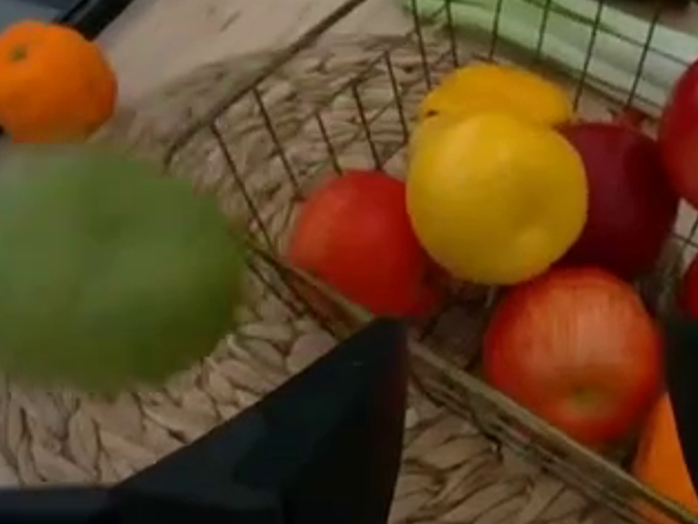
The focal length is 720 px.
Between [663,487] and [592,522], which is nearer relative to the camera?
[663,487]

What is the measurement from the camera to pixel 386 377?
0.090 m

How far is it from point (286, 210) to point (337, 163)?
0.144ft

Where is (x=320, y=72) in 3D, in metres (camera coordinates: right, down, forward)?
(-0.018, -0.127, 0.490)

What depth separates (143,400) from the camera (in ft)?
1.212

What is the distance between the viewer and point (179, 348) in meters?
0.268

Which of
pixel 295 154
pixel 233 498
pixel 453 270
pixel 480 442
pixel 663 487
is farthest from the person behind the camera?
pixel 295 154

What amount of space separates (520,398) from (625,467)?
63mm

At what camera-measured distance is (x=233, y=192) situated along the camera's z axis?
437 mm

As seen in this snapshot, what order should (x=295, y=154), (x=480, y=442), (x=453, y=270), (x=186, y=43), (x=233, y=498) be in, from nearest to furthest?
(x=233, y=498), (x=453, y=270), (x=480, y=442), (x=295, y=154), (x=186, y=43)

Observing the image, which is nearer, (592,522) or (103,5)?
(592,522)

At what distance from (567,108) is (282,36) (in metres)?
0.256

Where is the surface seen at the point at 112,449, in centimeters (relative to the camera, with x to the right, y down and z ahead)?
(-10.5, 8.5, 35.6)

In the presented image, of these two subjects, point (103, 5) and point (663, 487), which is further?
point (103, 5)

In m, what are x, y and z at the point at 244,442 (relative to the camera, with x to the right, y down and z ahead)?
(-0.009, 0.016, 0.070)

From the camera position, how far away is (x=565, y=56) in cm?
46.4

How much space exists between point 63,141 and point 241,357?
0.645ft

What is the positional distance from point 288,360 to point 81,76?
0.737 feet

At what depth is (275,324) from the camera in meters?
0.383

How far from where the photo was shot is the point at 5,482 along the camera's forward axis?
0.366 metres

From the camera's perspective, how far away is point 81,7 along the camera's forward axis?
0.550 m

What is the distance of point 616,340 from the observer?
0.283 meters

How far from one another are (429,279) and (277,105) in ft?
0.639
